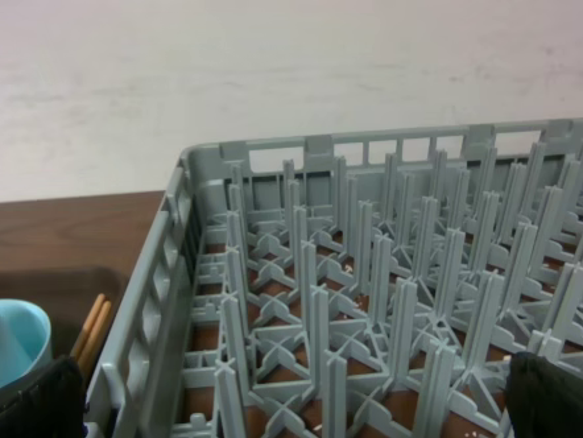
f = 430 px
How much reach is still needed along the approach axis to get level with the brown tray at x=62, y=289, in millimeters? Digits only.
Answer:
282
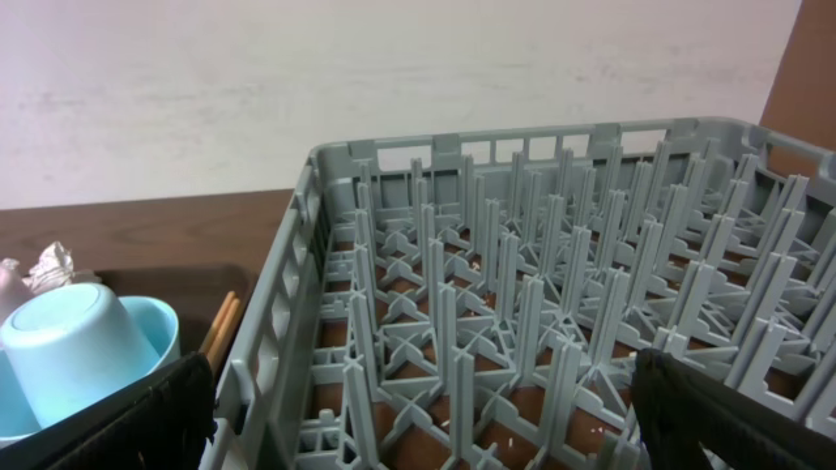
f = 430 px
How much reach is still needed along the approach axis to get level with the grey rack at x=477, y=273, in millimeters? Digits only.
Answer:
271
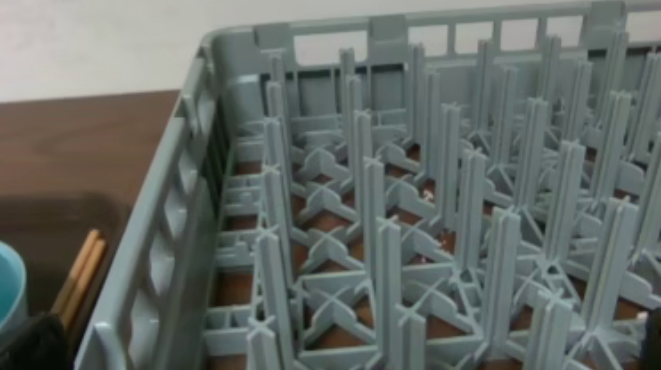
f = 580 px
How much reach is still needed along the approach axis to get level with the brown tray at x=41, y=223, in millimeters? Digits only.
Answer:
282
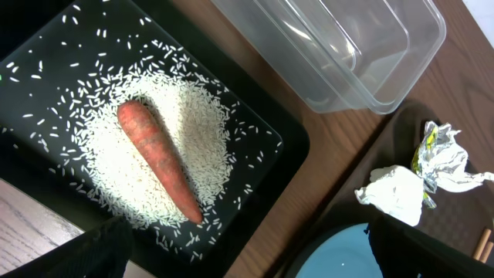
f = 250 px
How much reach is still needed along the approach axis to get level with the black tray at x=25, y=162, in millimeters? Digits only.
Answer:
107
